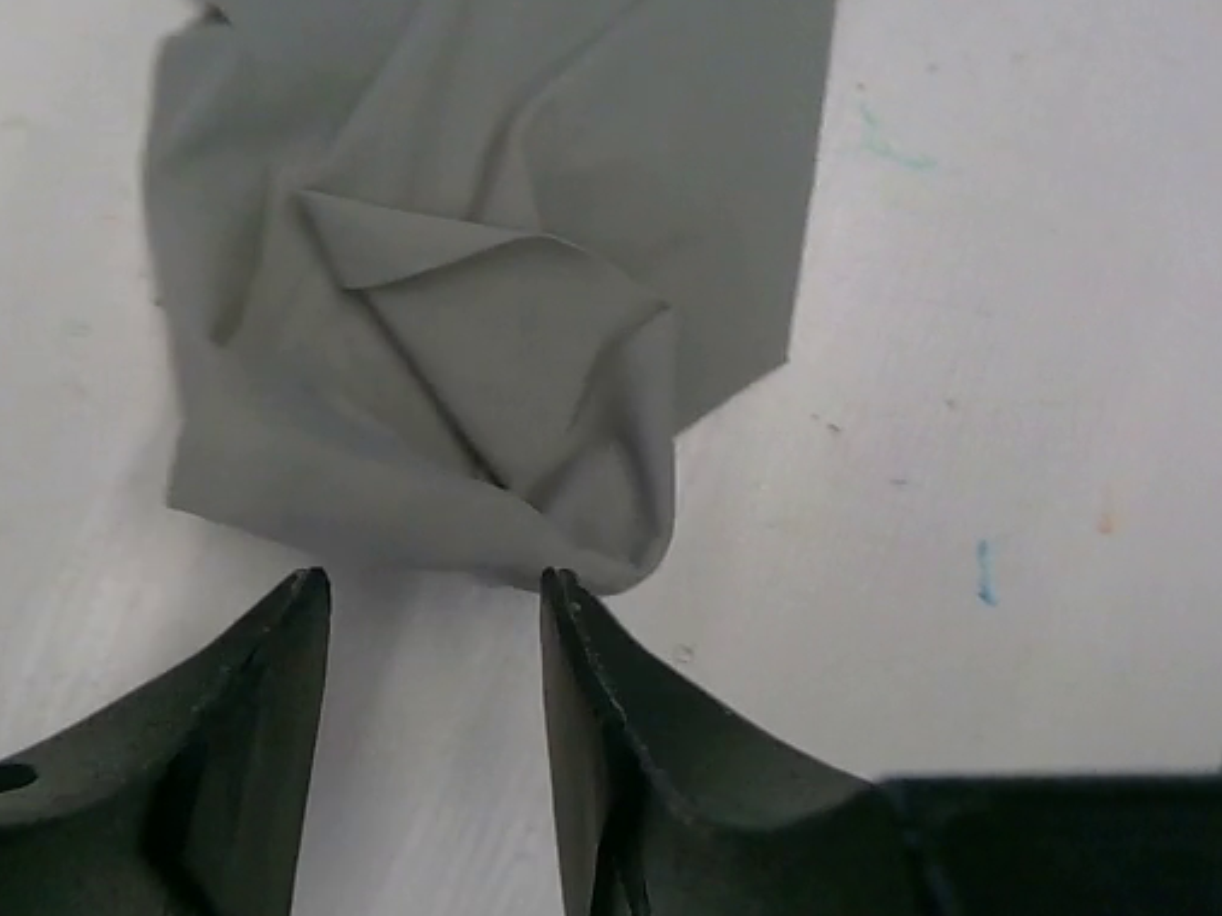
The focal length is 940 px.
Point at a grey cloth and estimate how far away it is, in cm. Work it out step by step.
Location: (483, 138)
Opposite edges: (147, 147), (802, 231)
Size in the image = √((802 - 147)² + (231 - 147)²) = 660 px
Real size ≈ 15.2 cm
Depth = focal length × real size / size in the image = 940 × 15.2 / 660 = 21.6 cm
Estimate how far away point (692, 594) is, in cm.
22.0
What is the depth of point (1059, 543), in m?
0.236
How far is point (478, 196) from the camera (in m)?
0.212
